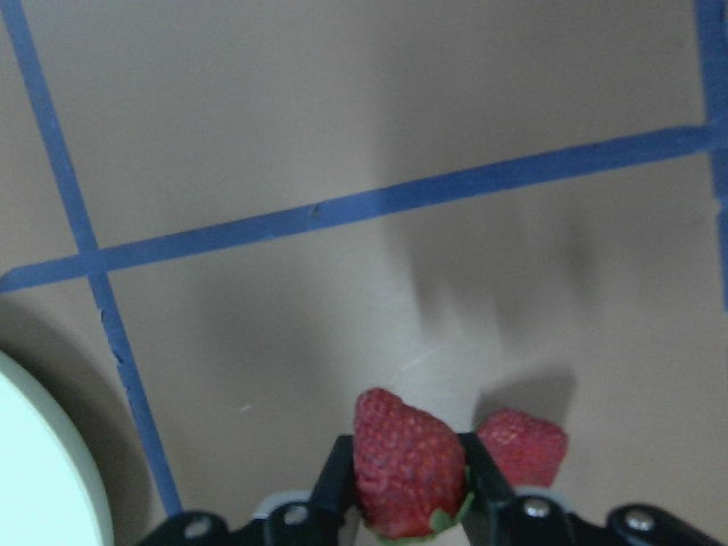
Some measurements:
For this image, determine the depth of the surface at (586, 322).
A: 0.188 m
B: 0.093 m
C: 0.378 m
A: 0.188 m
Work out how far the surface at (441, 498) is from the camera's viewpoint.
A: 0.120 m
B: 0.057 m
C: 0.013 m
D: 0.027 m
A: 0.120 m
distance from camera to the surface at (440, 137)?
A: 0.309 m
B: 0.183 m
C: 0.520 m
B: 0.183 m
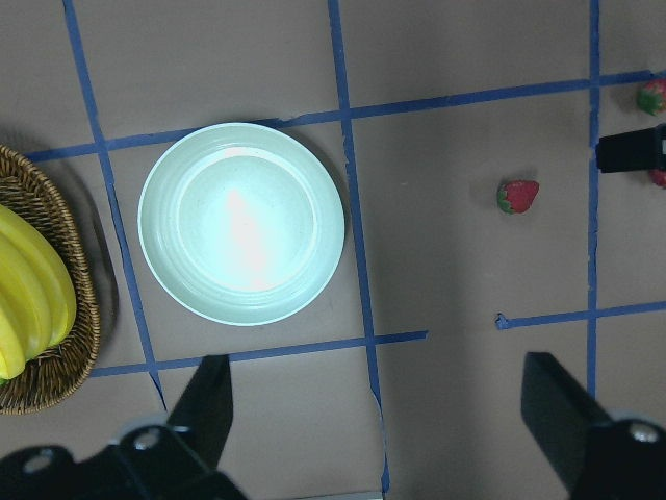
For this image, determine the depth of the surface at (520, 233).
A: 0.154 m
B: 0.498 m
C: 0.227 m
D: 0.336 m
B: 0.498 m
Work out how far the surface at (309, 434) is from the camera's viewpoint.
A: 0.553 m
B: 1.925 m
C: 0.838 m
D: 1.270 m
A: 0.553 m
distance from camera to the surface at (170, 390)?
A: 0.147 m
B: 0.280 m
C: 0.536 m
C: 0.536 m
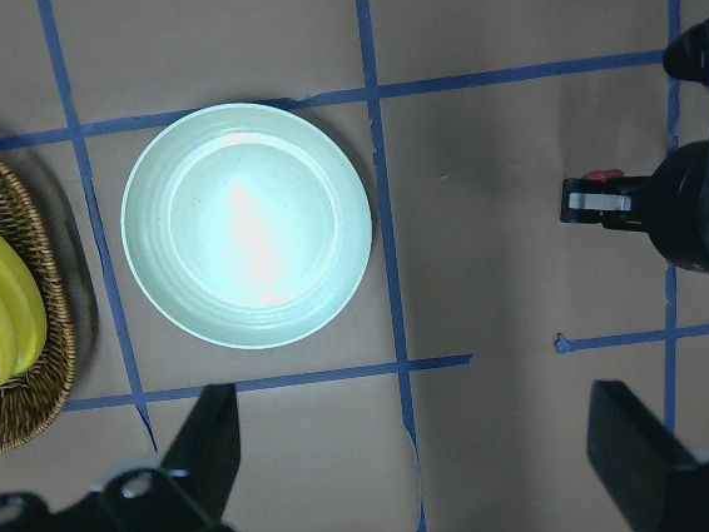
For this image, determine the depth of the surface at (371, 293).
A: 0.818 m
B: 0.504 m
B: 0.504 m
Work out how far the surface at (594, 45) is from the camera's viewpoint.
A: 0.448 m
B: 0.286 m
A: 0.448 m
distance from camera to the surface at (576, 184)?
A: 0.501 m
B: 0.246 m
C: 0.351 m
C: 0.351 m
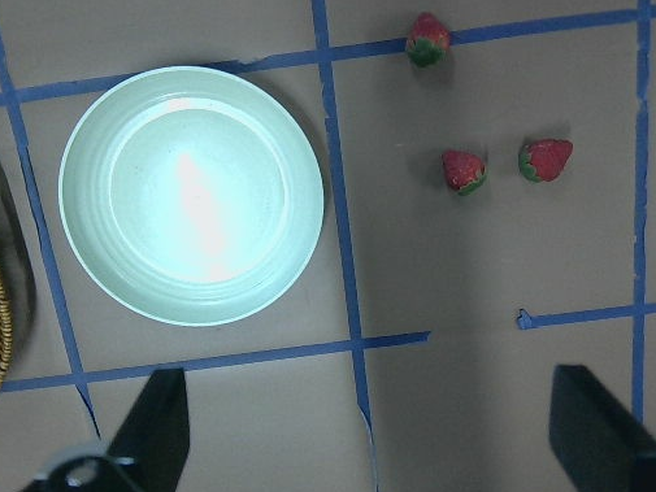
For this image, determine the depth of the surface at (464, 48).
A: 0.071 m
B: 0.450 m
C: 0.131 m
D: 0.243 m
B: 0.450 m
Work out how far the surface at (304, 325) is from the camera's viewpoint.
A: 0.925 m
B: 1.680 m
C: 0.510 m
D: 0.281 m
C: 0.510 m
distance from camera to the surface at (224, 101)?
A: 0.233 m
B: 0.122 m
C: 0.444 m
C: 0.444 m
